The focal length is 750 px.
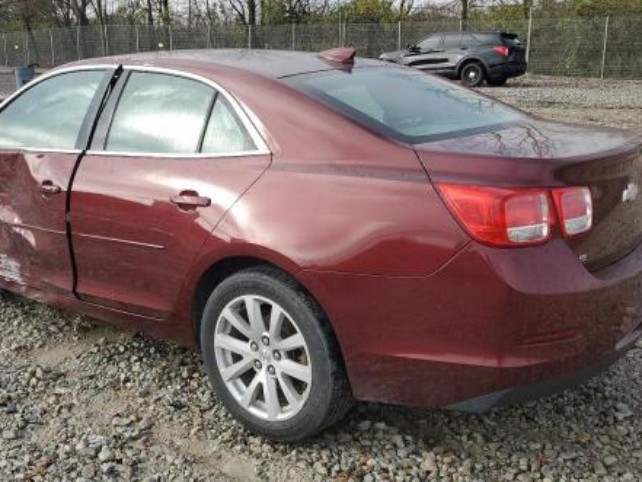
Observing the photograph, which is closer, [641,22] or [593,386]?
[593,386]

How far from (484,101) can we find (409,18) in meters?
33.7

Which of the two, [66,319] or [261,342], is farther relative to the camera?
[66,319]

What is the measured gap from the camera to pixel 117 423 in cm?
327

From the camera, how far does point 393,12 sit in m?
38.9

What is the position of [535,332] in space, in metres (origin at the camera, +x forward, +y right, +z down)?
(2.54, 0.71, 0.31)

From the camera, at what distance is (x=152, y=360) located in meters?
3.88

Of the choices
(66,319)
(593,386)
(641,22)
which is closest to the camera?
(593,386)

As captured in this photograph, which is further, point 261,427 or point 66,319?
point 66,319

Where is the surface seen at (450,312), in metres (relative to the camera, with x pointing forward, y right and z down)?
(2.57, 0.44, 0.24)

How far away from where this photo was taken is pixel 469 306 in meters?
2.54

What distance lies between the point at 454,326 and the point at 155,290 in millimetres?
1428

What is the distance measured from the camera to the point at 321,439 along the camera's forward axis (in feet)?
10.3

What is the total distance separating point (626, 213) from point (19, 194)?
115 inches

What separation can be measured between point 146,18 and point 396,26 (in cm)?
2437

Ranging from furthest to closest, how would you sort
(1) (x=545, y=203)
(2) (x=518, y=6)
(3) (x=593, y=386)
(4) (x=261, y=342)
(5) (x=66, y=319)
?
(2) (x=518, y=6)
(5) (x=66, y=319)
(3) (x=593, y=386)
(4) (x=261, y=342)
(1) (x=545, y=203)

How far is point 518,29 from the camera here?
27497 mm

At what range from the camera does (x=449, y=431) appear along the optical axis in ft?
10.5

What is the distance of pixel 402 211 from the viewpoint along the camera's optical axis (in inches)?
103

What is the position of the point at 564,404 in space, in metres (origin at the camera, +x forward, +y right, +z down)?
(3.43, 1.09, 0.74)

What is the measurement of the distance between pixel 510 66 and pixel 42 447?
19.5 m

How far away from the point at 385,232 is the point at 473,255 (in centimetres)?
32

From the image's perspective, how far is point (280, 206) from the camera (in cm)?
285
